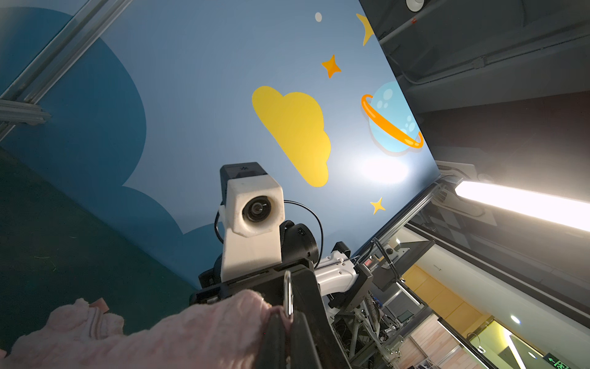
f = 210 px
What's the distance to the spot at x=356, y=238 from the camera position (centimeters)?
80.3 cm
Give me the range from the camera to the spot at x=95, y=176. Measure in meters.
0.556 m
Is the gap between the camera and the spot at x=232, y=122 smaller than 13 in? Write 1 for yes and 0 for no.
0
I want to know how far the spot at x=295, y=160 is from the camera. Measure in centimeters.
67.0 cm
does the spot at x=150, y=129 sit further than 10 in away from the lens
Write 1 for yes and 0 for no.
1
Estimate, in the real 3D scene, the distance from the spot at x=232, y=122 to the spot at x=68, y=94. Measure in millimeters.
381 mm
